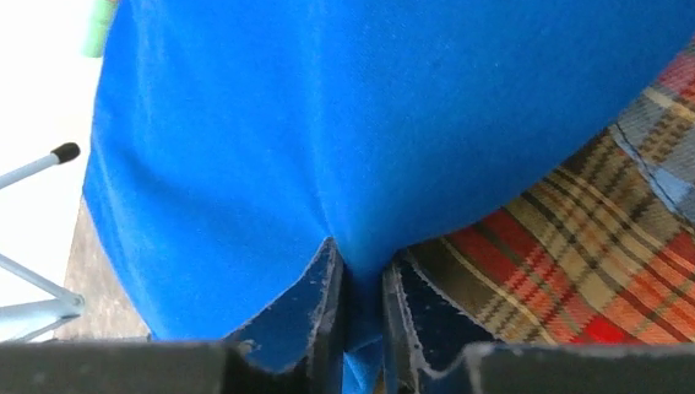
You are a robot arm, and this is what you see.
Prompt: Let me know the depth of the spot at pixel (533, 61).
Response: 11.3 cm

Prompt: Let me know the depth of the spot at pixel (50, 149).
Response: 57.2 cm

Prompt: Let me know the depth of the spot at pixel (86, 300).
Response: 58.3 cm

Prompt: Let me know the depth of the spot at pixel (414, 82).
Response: 11.9 cm

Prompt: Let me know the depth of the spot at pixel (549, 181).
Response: 12.7 cm

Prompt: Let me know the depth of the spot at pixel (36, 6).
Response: 48.4 cm

